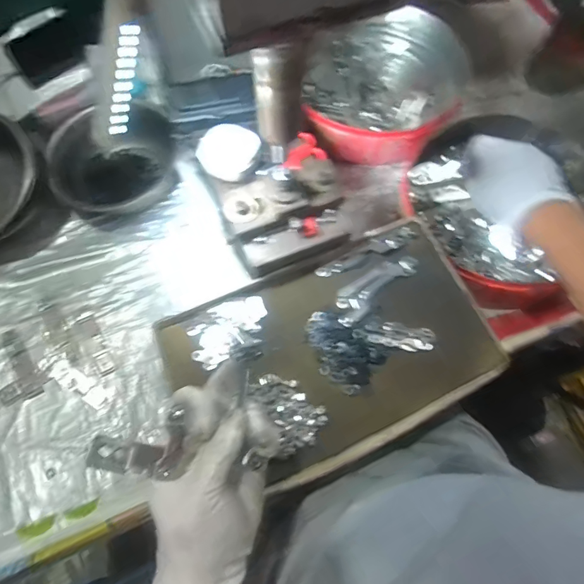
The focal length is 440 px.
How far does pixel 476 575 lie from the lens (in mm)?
260

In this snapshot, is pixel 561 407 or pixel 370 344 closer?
pixel 370 344

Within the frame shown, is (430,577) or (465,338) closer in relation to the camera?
(430,577)

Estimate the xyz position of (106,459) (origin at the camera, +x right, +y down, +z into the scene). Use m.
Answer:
(-0.117, 0.105, 0.279)

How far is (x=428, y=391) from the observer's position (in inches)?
16.77

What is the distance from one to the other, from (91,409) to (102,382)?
0.031m

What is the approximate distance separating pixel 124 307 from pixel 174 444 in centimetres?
28.3

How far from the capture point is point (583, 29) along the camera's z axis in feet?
2.018

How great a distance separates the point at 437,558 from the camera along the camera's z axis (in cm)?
29.3

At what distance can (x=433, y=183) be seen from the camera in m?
0.581

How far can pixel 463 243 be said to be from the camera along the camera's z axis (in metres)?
0.564

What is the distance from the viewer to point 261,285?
1.513 feet

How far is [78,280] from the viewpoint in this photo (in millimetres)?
541

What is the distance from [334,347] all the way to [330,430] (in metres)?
0.079

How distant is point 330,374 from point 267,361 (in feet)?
0.212

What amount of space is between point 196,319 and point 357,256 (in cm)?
18.1

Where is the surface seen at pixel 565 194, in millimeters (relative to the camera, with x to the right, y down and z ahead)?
(271, -96, 440)

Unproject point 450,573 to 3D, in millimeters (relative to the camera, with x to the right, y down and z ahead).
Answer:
(97, 173, 273)

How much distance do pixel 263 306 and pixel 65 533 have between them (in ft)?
0.946

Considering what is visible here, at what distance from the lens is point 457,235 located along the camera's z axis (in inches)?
22.42

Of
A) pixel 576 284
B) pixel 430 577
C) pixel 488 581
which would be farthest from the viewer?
pixel 576 284

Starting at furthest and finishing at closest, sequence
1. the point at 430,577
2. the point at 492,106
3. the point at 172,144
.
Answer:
1. the point at 492,106
2. the point at 172,144
3. the point at 430,577
